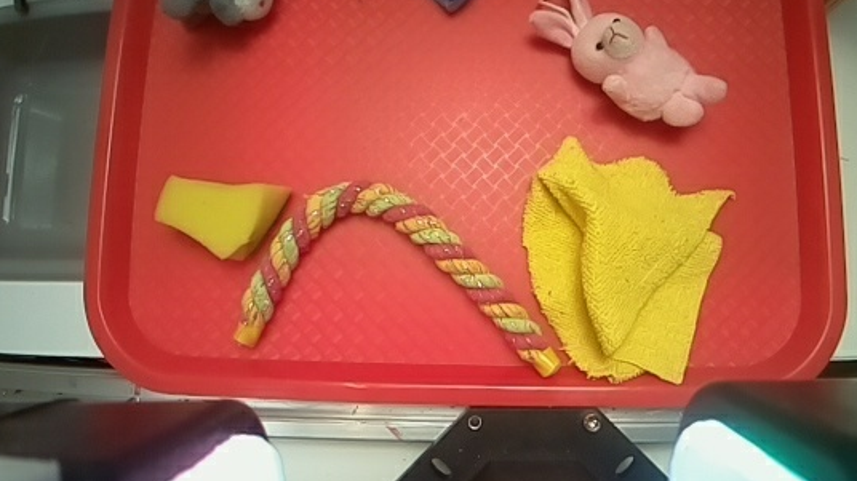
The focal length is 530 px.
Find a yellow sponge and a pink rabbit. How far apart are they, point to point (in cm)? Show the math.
Yellow sponge: at (221, 214), depth ≈ 27.9 cm
Pink rabbit: at (632, 63), depth ≈ 28.6 cm
Gap in the image plane ≈ 23.7 cm
Depth gap = 28.6 - 27.9 = 0.7 cm
Straight-line distance = √(gap in the image plane² + depth gap²) = √(23.7² + 0.7²) = 23.7 cm
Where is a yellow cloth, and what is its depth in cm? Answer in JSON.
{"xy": [622, 261], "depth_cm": 28.1}
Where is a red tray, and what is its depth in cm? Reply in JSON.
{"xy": [454, 379], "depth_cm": 29.0}
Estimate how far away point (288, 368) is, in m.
0.294
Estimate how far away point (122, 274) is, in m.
0.299
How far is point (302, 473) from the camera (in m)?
0.294
